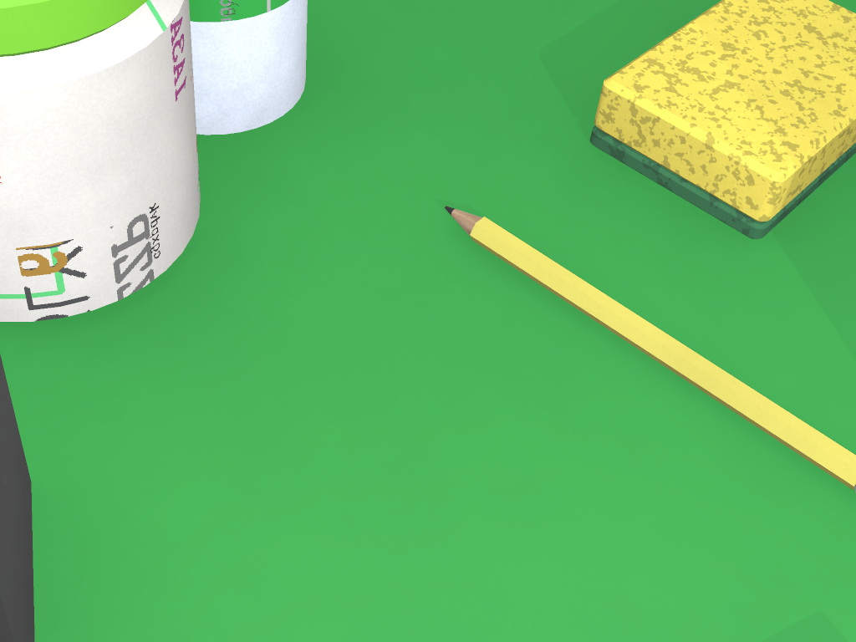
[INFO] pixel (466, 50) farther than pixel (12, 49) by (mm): 161
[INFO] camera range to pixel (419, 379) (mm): 316
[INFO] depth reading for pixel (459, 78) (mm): 408
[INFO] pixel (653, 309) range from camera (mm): 342
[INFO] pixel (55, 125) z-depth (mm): 271
